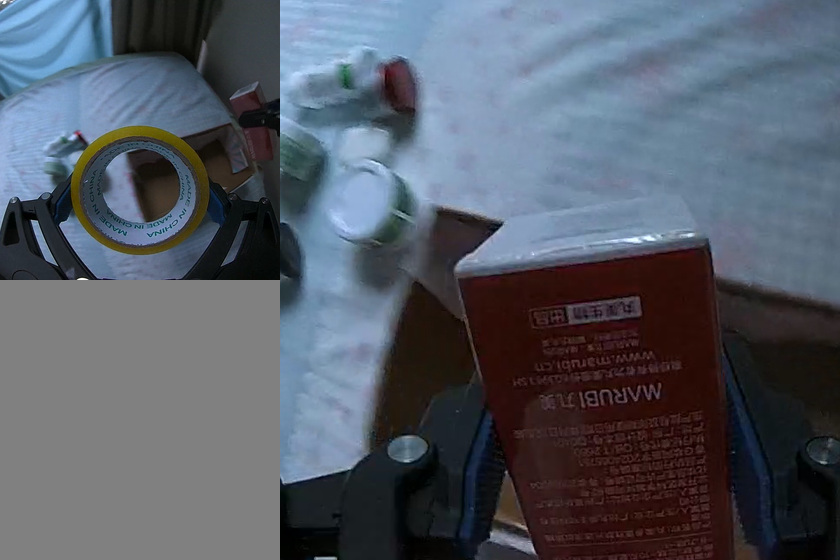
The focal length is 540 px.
how far away is the red carton seen at x=603, y=418 from the camera in this shot
I need it in cm. Tell me briefly.
Looks like 9 cm.

I need the actual distance from pixel x=731, y=417 to the red carton seen at x=603, y=418, not the on-screen one. I need it in cm. Tell me briefly.
roughly 2 cm

Pixel x=731, y=417 is how far from the camera, in cm? Tell me briefly.
Its depth is about 9 cm.

How far from the camera would you say pixel x=639, y=263 is, in cm? Tell me briefly.
I'd estimate 8 cm.

I'd like the distance from the camera to pixel x=606, y=289. I need it in cm. Tell me briefly.
Estimated at 8 cm.

